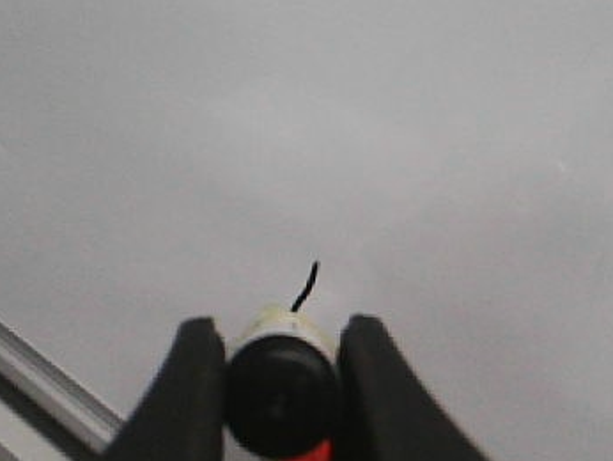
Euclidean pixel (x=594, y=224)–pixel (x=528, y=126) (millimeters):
25
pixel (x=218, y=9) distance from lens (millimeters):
217
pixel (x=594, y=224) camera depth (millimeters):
188
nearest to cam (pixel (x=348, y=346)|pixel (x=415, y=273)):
pixel (x=348, y=346)
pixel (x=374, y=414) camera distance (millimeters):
88
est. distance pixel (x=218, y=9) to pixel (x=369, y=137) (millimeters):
51
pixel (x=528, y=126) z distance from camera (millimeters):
187
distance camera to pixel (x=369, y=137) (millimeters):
209
